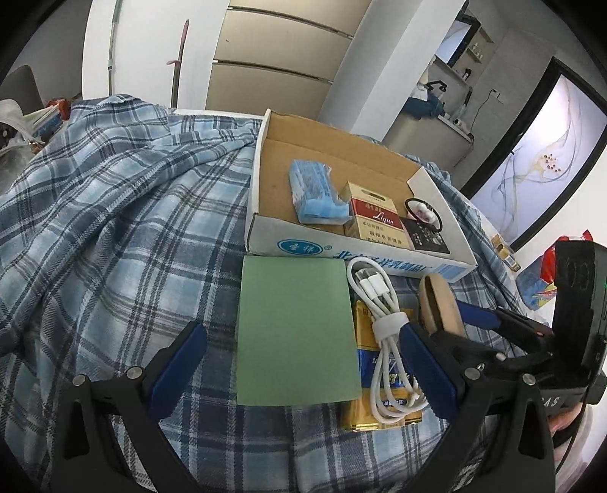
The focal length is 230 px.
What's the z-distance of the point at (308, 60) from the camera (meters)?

roughly 0.712 m

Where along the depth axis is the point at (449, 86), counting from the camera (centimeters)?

roughly 127.7 cm

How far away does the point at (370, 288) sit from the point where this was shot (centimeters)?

roughly 14.8 cm

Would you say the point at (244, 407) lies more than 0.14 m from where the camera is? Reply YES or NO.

NO

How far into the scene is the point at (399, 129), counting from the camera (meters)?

roughly 1.223 m

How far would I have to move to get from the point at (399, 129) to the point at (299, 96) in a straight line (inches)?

roughly 28.7 in

